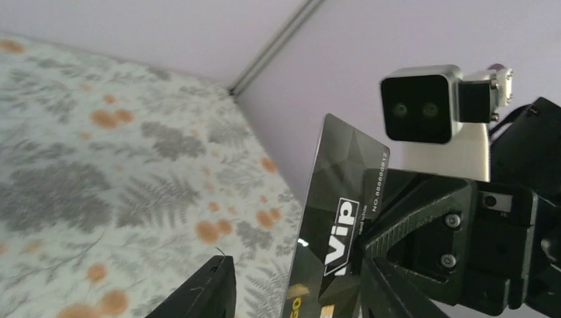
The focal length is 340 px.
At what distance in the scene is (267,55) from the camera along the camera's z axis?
0.88 metres

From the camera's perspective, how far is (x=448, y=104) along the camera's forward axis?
18.0 centimetres

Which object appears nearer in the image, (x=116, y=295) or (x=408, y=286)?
(x=408, y=286)

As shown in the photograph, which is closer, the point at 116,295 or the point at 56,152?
the point at 116,295

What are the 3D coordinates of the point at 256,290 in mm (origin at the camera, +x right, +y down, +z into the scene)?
(-36, 202, 521)

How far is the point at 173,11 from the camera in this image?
632mm

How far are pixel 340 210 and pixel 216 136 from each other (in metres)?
0.61

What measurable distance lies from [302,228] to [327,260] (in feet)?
0.07

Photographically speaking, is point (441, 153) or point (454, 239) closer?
point (454, 239)

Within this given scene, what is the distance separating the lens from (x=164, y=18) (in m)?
0.63

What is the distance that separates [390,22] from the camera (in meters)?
0.72

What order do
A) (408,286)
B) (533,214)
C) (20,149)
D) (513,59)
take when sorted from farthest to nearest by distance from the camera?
1. (513,59)
2. (20,149)
3. (533,214)
4. (408,286)

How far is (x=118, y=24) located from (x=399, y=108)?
57.0 centimetres

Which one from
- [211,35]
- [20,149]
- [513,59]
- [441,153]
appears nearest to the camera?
[441,153]

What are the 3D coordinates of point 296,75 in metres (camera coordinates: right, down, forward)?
(0.042, -0.213, 0.848)

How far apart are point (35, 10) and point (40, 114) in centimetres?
17.0

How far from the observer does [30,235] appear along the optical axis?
0.36 meters

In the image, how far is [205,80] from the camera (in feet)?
2.77

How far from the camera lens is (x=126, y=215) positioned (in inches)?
17.77

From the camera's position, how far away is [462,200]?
0.17 metres

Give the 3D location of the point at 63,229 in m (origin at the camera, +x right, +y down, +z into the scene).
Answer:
(-0.245, 0.079, 0.385)

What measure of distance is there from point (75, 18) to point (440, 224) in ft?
2.02

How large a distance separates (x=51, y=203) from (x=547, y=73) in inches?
31.19
